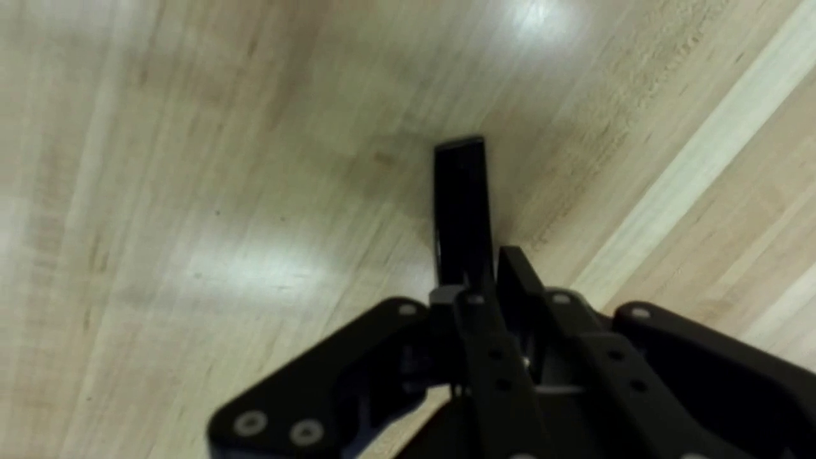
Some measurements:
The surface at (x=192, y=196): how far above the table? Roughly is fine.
Approximately 0 centimetres
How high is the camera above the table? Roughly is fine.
Approximately 13 centimetres
